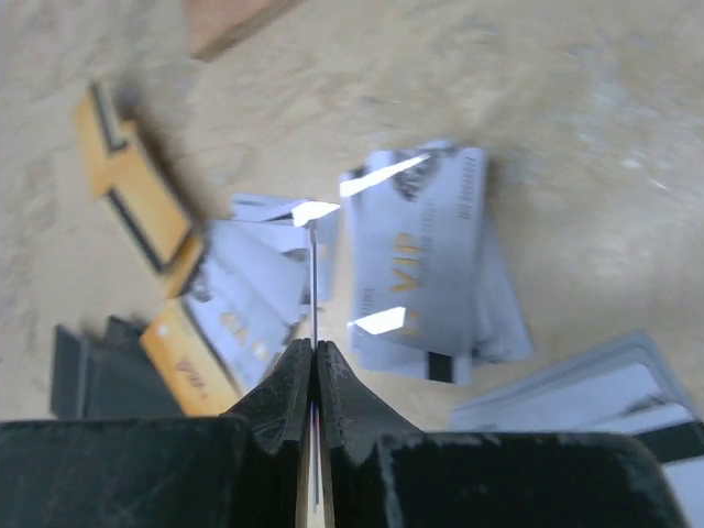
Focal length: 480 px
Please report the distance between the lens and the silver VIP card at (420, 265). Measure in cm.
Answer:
around 20.8 centimeters
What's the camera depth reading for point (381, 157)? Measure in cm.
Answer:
around 21.7 centimeters
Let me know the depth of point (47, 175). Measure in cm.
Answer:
around 45.5 centimeters
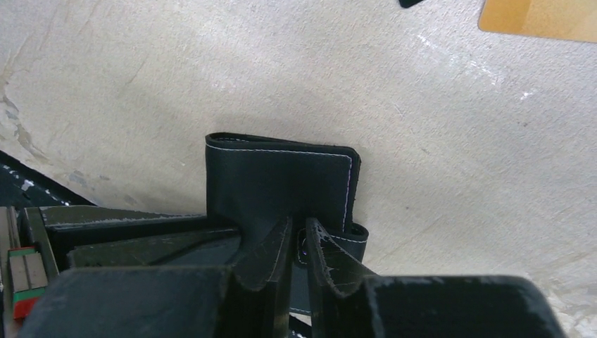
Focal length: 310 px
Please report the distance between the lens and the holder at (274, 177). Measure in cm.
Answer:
around 15.4 centimeters
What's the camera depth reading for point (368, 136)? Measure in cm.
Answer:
around 14.6 centimeters
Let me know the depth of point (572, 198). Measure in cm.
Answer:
around 13.9 centimeters
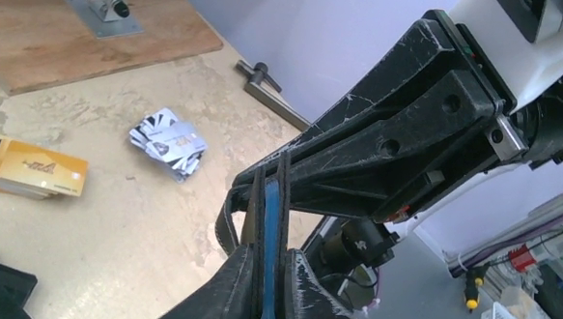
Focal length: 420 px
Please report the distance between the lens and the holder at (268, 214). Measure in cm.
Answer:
around 13.5 centimeters
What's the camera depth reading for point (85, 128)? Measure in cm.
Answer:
around 59.0 centimeters
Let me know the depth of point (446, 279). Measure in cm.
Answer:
around 87.0 centimeters
